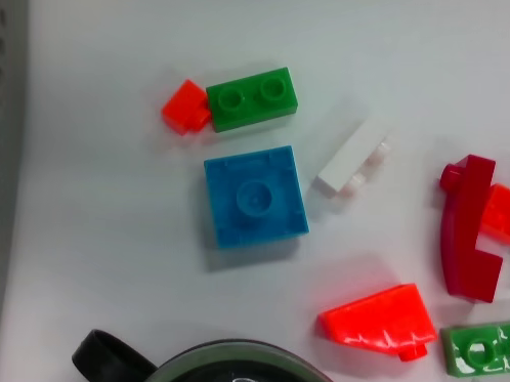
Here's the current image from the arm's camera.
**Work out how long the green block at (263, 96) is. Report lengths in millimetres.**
About 31 mm.

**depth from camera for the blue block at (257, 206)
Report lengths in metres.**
About 0.221 m.

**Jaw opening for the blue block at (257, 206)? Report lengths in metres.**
About 0.032 m.

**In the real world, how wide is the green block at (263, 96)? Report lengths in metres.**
About 0.016 m.

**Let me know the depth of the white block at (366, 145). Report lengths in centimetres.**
About 21.9 cm.

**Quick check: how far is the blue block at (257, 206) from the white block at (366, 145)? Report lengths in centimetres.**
About 4.3 cm.

